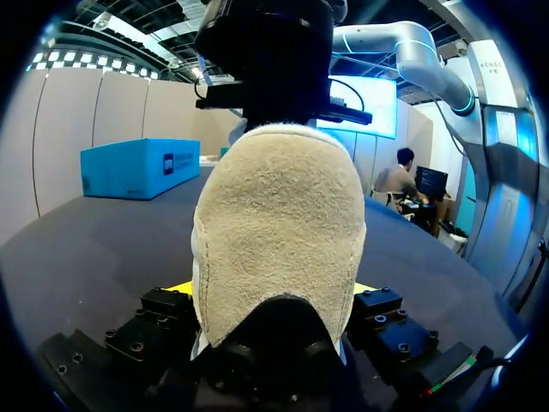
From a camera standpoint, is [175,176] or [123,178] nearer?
[123,178]

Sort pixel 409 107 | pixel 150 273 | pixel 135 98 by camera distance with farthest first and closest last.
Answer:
pixel 409 107 → pixel 135 98 → pixel 150 273

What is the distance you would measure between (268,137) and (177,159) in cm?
50.7

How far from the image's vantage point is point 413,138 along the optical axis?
1.839 m

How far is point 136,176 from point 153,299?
0.374 meters

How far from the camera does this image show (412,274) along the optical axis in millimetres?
173

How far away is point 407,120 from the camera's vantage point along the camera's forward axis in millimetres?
1759

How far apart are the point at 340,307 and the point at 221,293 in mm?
52

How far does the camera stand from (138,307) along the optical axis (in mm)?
101

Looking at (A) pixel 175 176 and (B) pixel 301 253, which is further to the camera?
(A) pixel 175 176

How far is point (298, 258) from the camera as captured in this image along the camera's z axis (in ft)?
0.220

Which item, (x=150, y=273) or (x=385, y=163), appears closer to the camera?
(x=150, y=273)

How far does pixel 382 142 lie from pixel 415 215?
3.102 feet

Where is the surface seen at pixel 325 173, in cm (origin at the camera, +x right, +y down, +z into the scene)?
(2.0, -1.4, 6.7)

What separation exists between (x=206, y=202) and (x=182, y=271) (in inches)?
4.94

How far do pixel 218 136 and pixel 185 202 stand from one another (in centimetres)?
232.9

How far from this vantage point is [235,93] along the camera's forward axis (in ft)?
0.356

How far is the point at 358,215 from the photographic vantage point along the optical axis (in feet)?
0.239

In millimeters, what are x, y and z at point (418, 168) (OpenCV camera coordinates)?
(2046, -587, 1900)

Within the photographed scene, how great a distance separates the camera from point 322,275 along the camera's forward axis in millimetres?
67

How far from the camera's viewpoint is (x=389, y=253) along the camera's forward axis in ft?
0.734

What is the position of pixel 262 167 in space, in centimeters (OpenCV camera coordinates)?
(-0.4, -1.6, 6.7)

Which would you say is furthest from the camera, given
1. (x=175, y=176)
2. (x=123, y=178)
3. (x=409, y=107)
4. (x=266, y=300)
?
(x=409, y=107)
